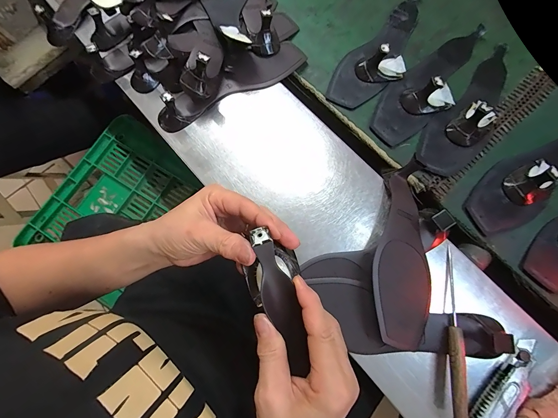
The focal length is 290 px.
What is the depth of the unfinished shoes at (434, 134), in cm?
42.3
